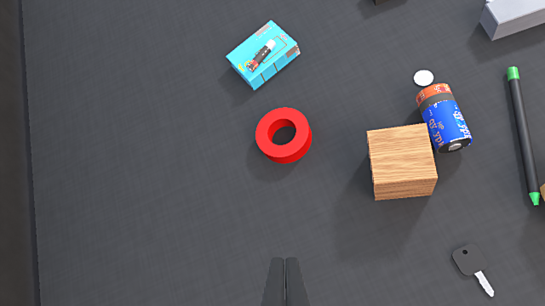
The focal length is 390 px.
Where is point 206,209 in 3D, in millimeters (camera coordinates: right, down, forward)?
(-73, 62, 425)

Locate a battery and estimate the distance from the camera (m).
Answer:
(443, 119), 0.360 m

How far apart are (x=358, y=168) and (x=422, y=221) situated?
0.079 metres

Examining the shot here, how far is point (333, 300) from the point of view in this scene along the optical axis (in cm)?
35.6

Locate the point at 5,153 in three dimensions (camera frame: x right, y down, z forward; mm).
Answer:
(-353, 1, 512)

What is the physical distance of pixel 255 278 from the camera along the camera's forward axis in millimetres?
383

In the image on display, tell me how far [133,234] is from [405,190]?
0.297 meters

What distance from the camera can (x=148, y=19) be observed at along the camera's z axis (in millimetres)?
566

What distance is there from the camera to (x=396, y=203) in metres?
0.374

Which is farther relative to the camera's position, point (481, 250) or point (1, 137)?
point (1, 137)

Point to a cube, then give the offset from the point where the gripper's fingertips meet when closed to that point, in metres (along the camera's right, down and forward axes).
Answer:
[401,161], offset (0.108, -0.033, 0.207)

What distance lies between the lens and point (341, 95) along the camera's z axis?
43.5 centimetres

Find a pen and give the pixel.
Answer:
(524, 136)

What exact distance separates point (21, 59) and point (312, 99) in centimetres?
50.4

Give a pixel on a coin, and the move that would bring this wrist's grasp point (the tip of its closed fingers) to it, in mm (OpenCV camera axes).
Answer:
[423, 78], offset (158, -121, 285)

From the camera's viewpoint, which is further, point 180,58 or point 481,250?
point 180,58

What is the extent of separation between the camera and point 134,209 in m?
0.449

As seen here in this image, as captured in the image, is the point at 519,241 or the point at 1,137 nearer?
the point at 519,241

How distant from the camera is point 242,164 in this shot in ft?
1.426

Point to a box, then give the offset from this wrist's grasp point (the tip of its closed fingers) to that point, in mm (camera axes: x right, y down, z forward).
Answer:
(271, 61), offset (-6, -148, 323)

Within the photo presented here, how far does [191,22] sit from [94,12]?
0.180 m

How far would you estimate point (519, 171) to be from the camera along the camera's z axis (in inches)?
14.03

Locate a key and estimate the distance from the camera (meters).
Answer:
(473, 264), 0.335 meters
